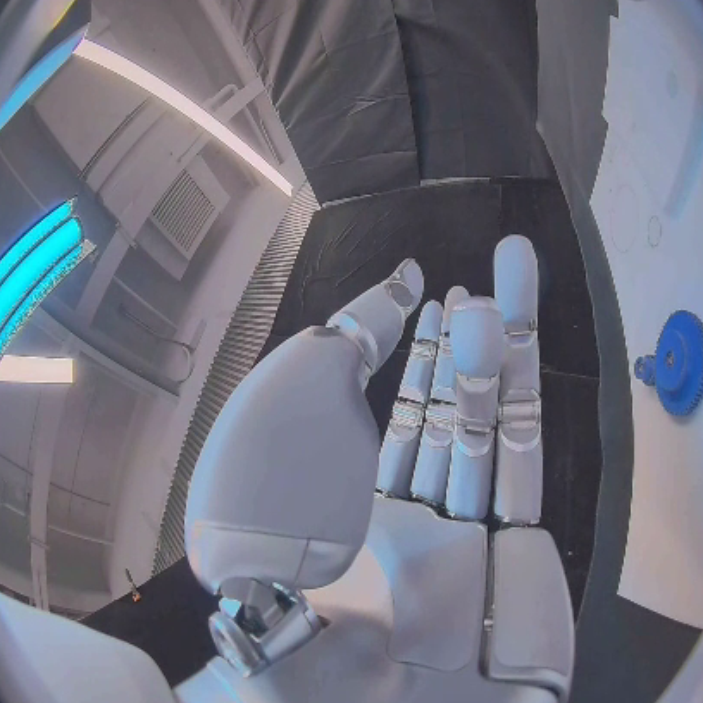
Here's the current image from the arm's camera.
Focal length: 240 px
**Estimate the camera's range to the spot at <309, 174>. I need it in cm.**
Its depth is about 140.5 centimeters.

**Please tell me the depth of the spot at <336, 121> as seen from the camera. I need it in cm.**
Estimated at 107.9 centimeters.

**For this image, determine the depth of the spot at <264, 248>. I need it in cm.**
Around 176.1 centimeters.

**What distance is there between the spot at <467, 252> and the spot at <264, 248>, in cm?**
approx 151.9 centimeters

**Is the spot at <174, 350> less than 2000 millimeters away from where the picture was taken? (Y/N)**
Y

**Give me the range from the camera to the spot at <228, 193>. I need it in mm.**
Approximately 1911 millimeters.

